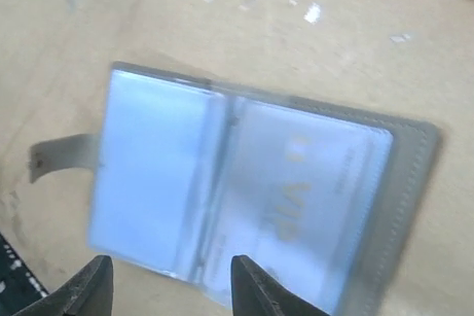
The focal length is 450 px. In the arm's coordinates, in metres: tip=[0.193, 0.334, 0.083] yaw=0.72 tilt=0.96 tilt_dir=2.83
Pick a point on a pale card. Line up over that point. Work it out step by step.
Pale card: pixel (308, 201)
Where the gripper would land: (255, 239)
Error right in the image ≈ 0.024 m
Error up in the image ≈ 0.018 m
Image right, in the arm's axes = (cos(yaw), sin(yaw)) = (cos(0.72), sin(0.72)) = (0.752, 0.659)
Image up, in the arm's axes = (-sin(yaw), cos(yaw)) = (-0.659, 0.752)
Move = error right × image right + error up × image up = 0.024 × (0.752, 0.659) + 0.018 × (-0.659, 0.752) = (0.006, 0.029) m
Goal = tip + move = (0.193, 0.334) + (0.006, 0.029) = (0.199, 0.363) m
Distance to move = √(0.006² + 0.029²) = 0.030 m
Lined up to begin with (within 0.02 m)? 0.030 ≥ 0.02, so no
